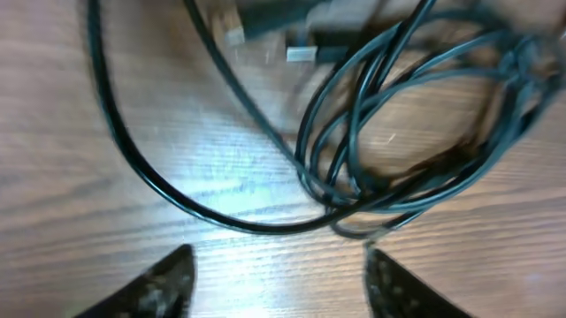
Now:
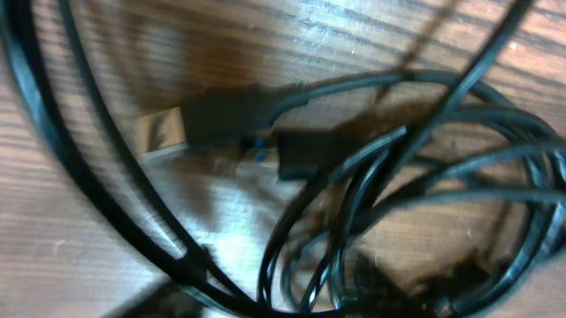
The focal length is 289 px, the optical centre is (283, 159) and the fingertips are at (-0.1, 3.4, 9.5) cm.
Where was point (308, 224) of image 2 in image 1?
[332, 107]
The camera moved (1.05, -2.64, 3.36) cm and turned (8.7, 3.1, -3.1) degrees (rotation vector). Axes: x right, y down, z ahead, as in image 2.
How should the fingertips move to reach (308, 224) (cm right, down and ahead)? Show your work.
In image 1: (332, 107)
Lens distortion: small
Without the rotation = (332, 107) rotated by (-8.7, -3.1, 3.1) degrees = (317, 154)
Parallax in y = 154 − 224 = -70 px
Pixels from centre = 154 − 159 = -5 px
Depth = (focal length × move down − pixels from centre × move ahead) / parallax = (289 × (-2.64) − (-5) × 3.36) / (-70) = (-762.96 − (-16.8)) / (-70) = -746.16 / (-70) = 10.7 cm
Right of the camera = (x − centre x) × depth / focal length = (308 − 283) × 10.7 / 289 = 0.9 cm
Down from the camera = (y − centre y) × depth / focal length = (224 − 159) × 10.7 / 289 = 2.4 cm
From the fingertips = (right, down, depth) − fingertips = (0.9, 2.4, 10.7) − (-0.1, 3.4, 9.5) = (1.0, -1.0, 1.2) cm
If I closed now, would that point be between the fingertips? maybe
